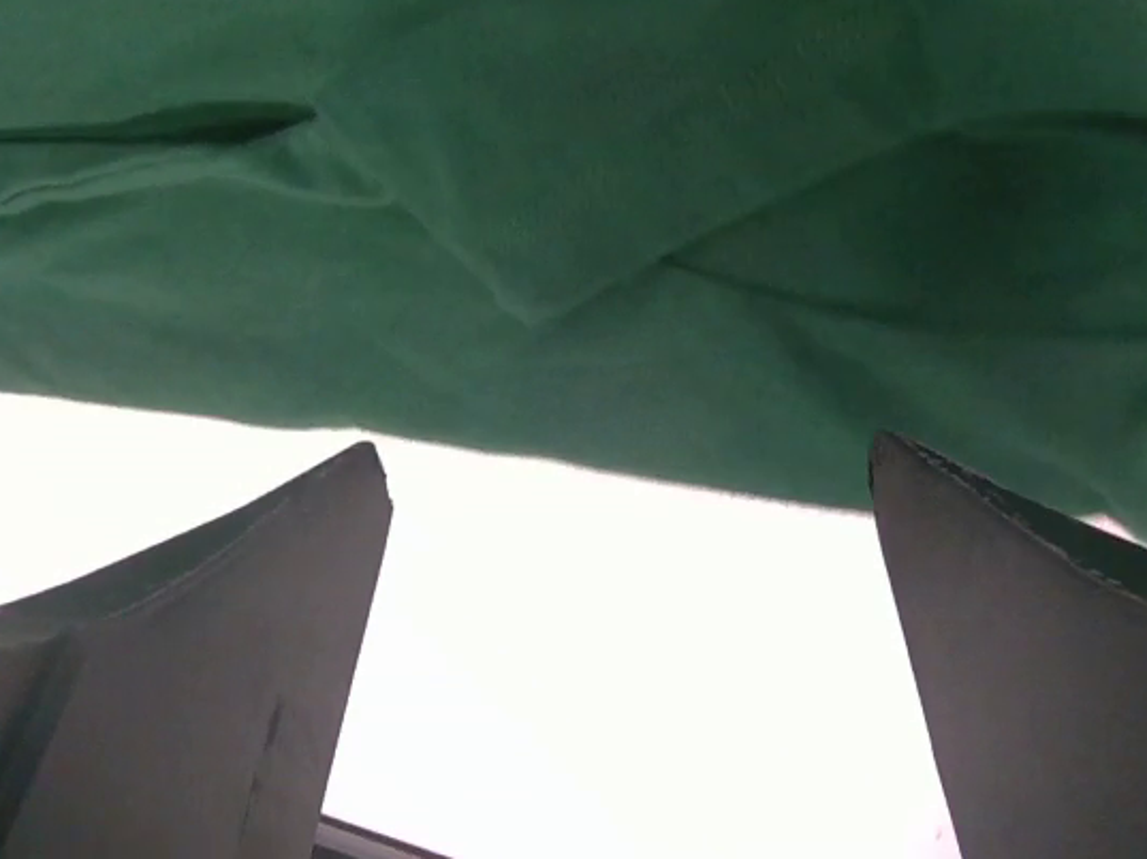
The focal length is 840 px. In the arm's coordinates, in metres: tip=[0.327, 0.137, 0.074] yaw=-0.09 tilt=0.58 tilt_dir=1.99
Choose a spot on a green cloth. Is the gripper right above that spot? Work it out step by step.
Green cloth: pixel (699, 159)
Spot straight below the gripper: (696, 357)
Gap right in the image ≈ -0.001 m
Gap up in the image ≈ 0.045 m
Image right, in the arm's axes = (cos(yaw), sin(yaw)) = (cos(-0.09), sin(-0.09)) = (0.996, -0.090)
Image up, in the arm's axes = (-sin(yaw), cos(yaw)) = (0.090, 0.996)
Move = gap right · image right + gap up · image up = -0.001 · (0.996, -0.090) + 0.045 · (0.090, 0.996) = (0.003, 0.045) m
Target = tip + move = (0.327, 0.137) + (0.003, 0.045) = (0.330, 0.182) m
Distance to move = √(0.003² + 0.045²) = 0.045 m
Lined up (within 0.02 m)? 0.045 ≥ 0.02, so no
